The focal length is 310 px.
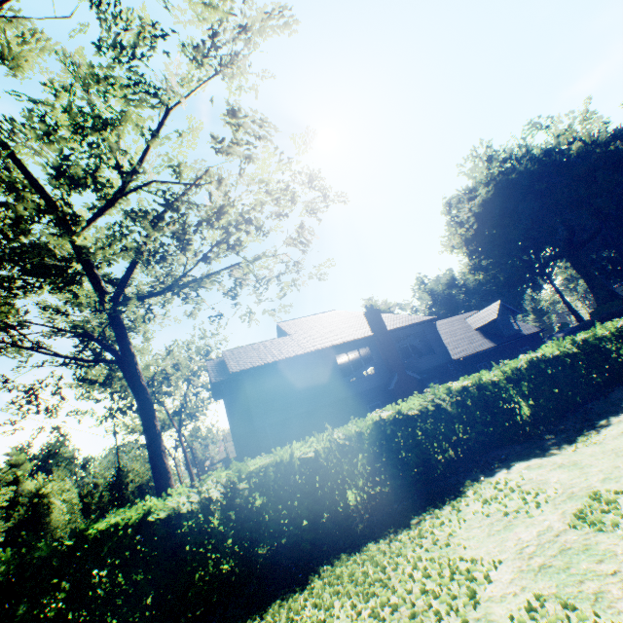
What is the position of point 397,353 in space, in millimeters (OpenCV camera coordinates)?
(6020, 2959, 21766)

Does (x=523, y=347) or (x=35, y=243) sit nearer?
(x=35, y=243)

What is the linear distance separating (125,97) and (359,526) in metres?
11.3

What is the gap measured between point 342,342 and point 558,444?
43.8ft

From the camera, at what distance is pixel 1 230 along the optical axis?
7.28 metres

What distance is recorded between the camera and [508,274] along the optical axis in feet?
171

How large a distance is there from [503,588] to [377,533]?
3528mm

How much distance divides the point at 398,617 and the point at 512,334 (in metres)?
27.5

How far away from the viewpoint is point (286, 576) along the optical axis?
662 centimetres

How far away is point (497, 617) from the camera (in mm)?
3660

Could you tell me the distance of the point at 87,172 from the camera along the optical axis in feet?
23.5

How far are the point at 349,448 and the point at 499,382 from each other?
6.59 m

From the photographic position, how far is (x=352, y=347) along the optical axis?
21750mm

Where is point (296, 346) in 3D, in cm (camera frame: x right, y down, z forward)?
(-104, 239, 2153)

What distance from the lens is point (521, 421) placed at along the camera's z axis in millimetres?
11484

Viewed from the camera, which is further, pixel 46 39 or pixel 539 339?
pixel 539 339

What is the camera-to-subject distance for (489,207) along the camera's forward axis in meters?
43.3

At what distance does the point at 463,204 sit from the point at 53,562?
54.9 meters

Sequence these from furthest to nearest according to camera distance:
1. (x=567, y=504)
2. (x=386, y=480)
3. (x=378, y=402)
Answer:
(x=378, y=402), (x=386, y=480), (x=567, y=504)

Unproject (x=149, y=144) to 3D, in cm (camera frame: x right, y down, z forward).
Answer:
(-390, -402, 750)

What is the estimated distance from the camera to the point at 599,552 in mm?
4051

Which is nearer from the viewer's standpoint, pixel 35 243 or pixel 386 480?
pixel 35 243

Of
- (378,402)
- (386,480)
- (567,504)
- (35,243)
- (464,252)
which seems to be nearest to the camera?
(567,504)
